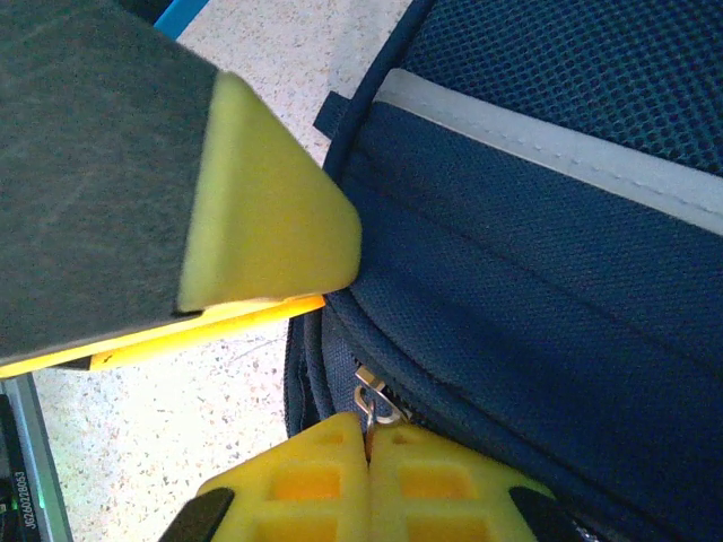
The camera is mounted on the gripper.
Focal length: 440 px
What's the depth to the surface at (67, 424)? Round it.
~13 in

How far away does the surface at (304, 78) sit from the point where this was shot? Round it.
~12 in

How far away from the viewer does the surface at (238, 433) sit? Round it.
~10 in

